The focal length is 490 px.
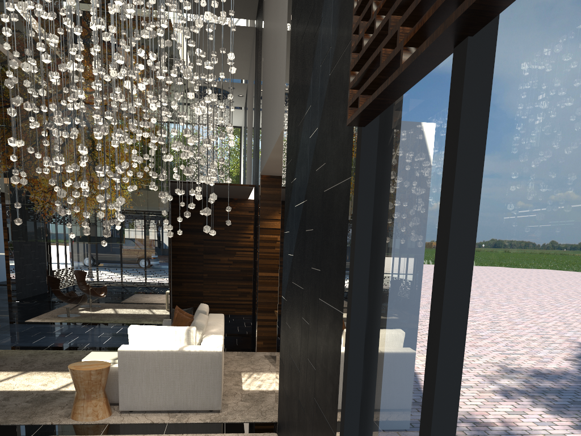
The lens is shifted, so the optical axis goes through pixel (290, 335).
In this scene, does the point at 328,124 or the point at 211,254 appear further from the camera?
the point at 211,254

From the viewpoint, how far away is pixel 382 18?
1.29 metres

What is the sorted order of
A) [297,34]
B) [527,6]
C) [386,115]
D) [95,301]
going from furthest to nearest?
[95,301], [297,34], [386,115], [527,6]

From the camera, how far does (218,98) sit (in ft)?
27.9

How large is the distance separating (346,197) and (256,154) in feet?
22.9

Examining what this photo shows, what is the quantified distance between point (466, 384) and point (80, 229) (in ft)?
26.0

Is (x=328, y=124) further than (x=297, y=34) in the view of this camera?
No

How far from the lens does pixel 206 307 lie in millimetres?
6938

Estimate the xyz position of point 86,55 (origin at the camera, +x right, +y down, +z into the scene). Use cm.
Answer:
(-305, -418, 732)

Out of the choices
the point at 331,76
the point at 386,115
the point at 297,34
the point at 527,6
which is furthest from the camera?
the point at 297,34

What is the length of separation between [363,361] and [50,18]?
2495mm

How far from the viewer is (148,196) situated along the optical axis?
7805 mm

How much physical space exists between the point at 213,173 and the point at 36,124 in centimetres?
102

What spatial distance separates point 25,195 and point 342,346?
7317 millimetres

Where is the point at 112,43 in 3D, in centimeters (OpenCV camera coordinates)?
(-101, -166, 278)

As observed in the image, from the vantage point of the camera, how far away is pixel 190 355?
4937 mm

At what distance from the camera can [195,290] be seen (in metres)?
11.9

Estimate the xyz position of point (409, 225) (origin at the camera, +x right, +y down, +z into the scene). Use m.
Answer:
(0.32, -0.30, 1.32)

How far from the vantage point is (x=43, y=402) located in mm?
5211

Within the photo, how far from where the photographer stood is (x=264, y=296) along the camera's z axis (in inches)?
310

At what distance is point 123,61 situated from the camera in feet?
7.83

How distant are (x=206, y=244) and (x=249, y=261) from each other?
3.59ft

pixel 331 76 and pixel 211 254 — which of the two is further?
pixel 211 254
